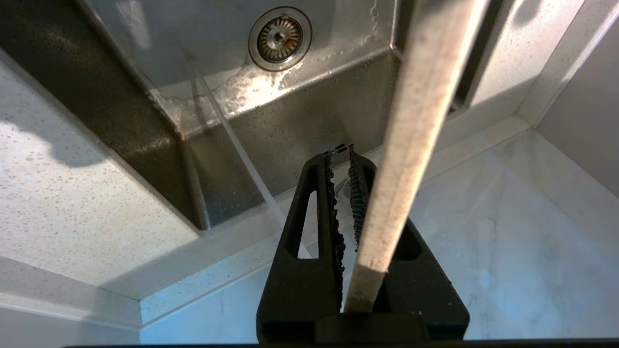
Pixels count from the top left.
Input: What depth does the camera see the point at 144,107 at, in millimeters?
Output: about 468 mm
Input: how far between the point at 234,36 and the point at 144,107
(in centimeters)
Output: about 17.9 cm
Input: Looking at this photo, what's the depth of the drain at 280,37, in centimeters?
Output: about 53.6 cm
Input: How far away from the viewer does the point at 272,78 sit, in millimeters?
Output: about 586 mm
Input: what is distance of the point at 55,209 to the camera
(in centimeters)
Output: about 31.4 cm
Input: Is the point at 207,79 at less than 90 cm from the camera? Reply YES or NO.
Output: YES
